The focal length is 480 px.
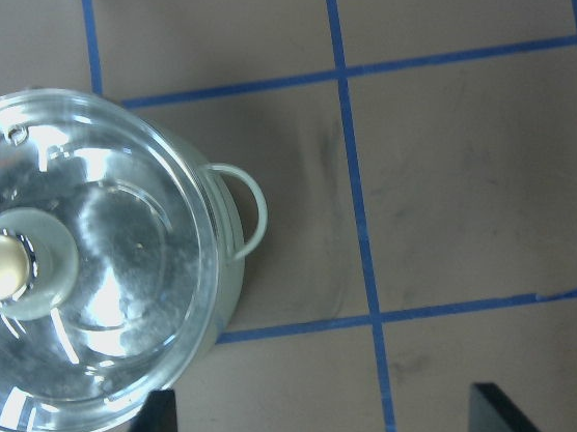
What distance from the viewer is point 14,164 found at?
1.233 ft

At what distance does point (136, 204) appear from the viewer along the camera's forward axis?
0.42 meters

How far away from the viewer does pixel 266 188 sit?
45.8 centimetres

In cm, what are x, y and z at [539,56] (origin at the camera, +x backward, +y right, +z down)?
(-45.1, 23.7, -15.1)

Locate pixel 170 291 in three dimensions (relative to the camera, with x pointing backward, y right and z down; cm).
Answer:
(-40.6, -10.0, 6.4)

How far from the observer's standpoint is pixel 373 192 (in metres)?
0.46

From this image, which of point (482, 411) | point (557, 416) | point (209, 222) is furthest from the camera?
point (557, 416)

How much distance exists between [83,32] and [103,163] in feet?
0.51

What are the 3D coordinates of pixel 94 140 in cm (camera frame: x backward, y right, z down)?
(-37.9, -15.3, -6.0)

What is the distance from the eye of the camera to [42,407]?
33.6 centimetres

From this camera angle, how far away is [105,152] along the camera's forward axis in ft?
1.30

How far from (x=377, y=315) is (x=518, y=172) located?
189mm

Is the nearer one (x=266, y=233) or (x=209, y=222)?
(x=209, y=222)

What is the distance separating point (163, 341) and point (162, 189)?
12.7 cm

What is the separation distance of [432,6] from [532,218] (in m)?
0.22

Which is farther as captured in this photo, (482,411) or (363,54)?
(363,54)

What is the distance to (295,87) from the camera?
1.507 ft

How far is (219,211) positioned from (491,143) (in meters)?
0.27

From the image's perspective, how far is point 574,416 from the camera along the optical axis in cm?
44.3

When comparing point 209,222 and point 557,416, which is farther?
point 557,416

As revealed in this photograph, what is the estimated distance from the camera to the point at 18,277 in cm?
26.9

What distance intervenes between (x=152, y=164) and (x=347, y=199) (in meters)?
0.18

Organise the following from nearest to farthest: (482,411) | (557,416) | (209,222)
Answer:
1. (482,411)
2. (209,222)
3. (557,416)
